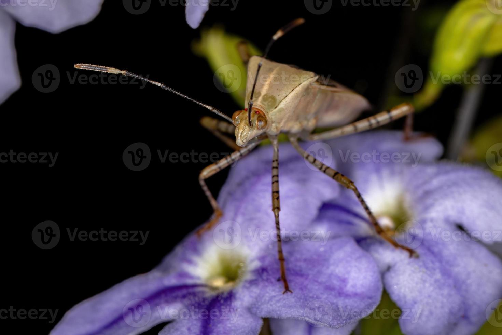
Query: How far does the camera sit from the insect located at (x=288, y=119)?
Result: about 4.9 centimeters
